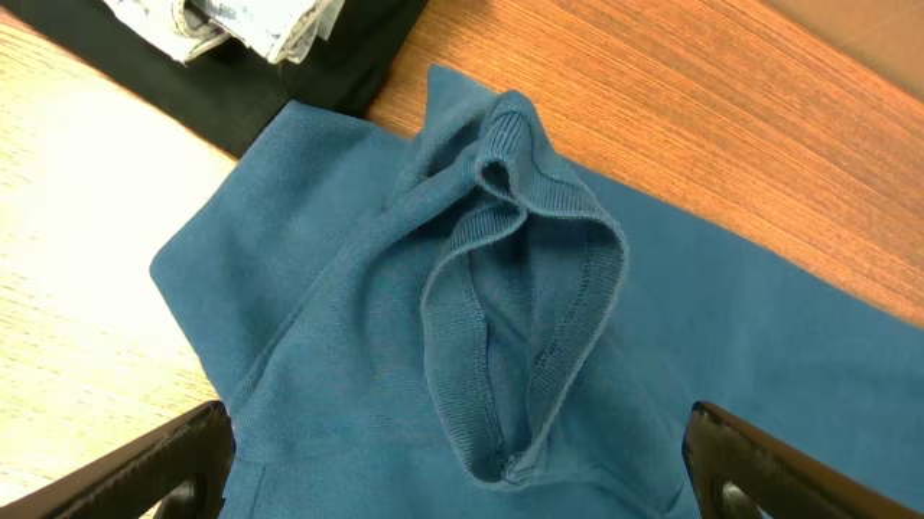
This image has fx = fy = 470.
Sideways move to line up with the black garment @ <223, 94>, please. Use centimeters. 11.2 centimeters left.
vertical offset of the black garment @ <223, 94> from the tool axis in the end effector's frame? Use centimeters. 4.6 centimeters up.
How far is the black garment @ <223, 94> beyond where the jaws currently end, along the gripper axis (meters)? 0.159 meters.
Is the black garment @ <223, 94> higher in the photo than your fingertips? Yes.
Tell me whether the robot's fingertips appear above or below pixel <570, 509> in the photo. Above.
